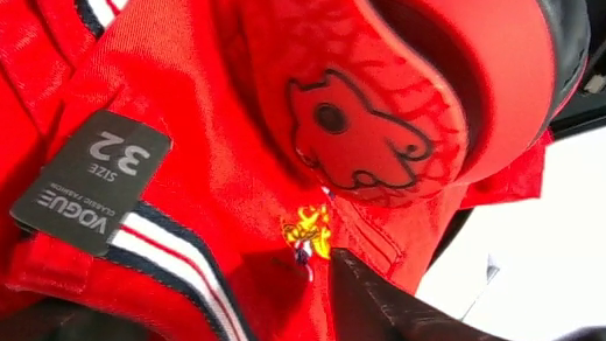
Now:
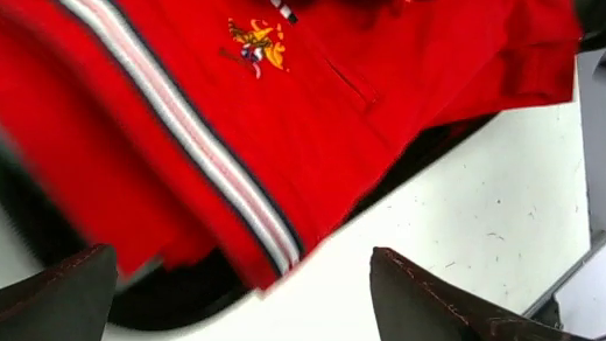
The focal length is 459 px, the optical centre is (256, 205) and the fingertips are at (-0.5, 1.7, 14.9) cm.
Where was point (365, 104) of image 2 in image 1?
[389, 265]
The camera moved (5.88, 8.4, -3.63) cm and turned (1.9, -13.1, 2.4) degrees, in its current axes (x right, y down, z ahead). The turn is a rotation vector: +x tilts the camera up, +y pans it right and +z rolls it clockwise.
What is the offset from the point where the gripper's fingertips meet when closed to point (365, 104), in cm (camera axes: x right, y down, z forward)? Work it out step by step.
Match in image 1: (389, 265)
Lens distortion: small
Without the rotation = (389, 265) rotated by (-1.9, 13.1, -2.4) degrees = (517, 279)
Shift in y = 279 - 104 = 175 px
Pixels from centre = 279 - 205 = 74 px
Depth = (focal length × move down - pixels from centre × move ahead) / shift = (459 × 8.4 - 74 × (-3.63)) / 175 = (3855.6 - (-268.62)) / 175 = 4124.22 / 175 = 23.6 cm
Right of the camera = (x - centre x) × depth / focal length = (365 - 256) × 23.6 / 459 = 5.6 cm
Down from the camera = (y - centre y) × depth / focal length = (104 - 205) × 23.6 / 459 = -5.2 cm
Offset = (right, down, depth) - fingertips = (5.6, -5.2, 23.6) - (-0.5, 1.7, 14.9) = (6.1, -6.9, 8.7) cm
Between the fingers? no
